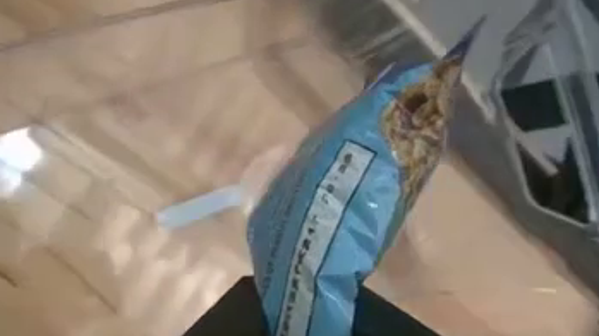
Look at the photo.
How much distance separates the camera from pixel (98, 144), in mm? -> 223 millimeters
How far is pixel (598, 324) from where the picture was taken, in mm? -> 381 millimeters
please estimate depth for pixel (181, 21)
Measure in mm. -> 250 millimeters
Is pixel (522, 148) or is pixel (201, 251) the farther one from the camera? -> Pixel (522, 148)
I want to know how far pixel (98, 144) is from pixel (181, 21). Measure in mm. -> 68 millimeters
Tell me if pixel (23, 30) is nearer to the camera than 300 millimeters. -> Yes
